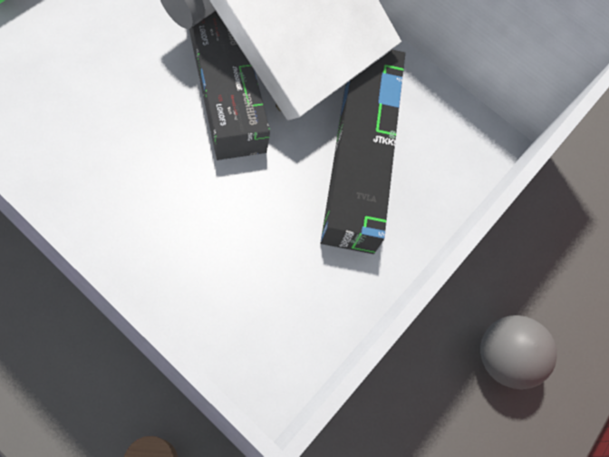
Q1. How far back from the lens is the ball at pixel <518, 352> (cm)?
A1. 43.2 centimetres

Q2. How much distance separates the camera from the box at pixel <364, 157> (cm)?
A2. 49.3 centimetres

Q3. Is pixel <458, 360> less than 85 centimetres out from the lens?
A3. yes

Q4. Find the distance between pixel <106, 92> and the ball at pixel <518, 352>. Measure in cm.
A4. 41.3 centimetres

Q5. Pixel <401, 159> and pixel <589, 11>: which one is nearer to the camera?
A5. pixel <589, 11>

